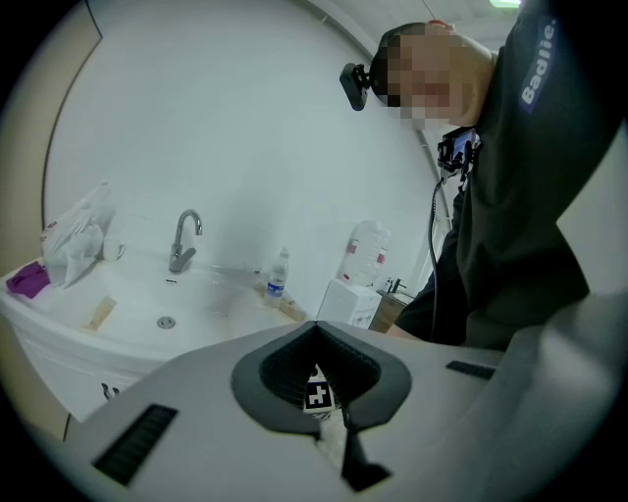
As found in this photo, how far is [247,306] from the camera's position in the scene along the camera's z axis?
54.3cm

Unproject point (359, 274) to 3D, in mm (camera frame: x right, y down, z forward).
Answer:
(321, 163, 1006)

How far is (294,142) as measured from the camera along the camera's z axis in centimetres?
67.2

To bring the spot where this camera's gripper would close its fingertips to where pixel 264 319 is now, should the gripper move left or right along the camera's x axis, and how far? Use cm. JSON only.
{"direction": "left", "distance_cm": 18.4}

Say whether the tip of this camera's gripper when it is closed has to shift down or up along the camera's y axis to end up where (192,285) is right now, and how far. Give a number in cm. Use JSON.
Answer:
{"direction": "down", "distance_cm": 8.7}

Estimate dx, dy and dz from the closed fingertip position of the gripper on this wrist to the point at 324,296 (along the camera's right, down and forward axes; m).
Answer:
(0.072, 0.300, 0.999)

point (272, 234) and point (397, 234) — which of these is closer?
point (272, 234)

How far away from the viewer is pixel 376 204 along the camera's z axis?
3.880 ft

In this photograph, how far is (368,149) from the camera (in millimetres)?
973

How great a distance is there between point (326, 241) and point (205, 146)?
830mm

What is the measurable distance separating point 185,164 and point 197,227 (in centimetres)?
30.5

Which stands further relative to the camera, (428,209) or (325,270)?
(428,209)

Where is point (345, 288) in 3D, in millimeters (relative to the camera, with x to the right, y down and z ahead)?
(217, 258, 973)

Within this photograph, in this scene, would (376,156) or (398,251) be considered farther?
(398,251)

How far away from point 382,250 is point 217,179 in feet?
3.371

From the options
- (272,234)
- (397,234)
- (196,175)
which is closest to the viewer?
(196,175)

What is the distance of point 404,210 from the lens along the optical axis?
5.008 feet

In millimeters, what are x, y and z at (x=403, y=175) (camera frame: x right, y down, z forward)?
(970, -822, 1353)

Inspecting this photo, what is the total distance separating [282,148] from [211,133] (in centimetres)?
33.7

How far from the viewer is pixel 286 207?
0.751 meters

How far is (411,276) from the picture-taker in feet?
7.474

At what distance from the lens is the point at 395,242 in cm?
157.3

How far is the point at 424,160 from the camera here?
1619 millimetres

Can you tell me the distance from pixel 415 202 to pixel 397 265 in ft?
2.846

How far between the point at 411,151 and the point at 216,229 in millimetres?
2076

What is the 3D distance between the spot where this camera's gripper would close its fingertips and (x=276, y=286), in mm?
427

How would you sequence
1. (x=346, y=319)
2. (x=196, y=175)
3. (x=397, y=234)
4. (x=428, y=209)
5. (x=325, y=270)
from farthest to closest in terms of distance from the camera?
(x=428, y=209), (x=397, y=234), (x=325, y=270), (x=346, y=319), (x=196, y=175)
